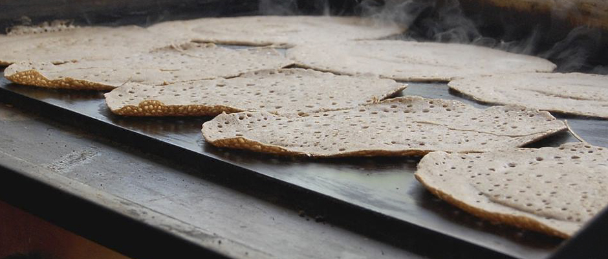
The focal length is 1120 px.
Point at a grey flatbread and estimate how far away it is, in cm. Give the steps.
Pixel: (383, 130)
Opposite edges: (202, 133), (562, 125)
Size in the image = sqrt((562 - 202)^2 + (133 - 125)^2) = 360 px
Real size: about 19.0 cm
Depth = focal length * real size / size in the image = 1120 * 19.0 / 360 = 59.1 cm
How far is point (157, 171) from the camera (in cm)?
57.0
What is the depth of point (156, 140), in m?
0.594
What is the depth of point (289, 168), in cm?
54.7
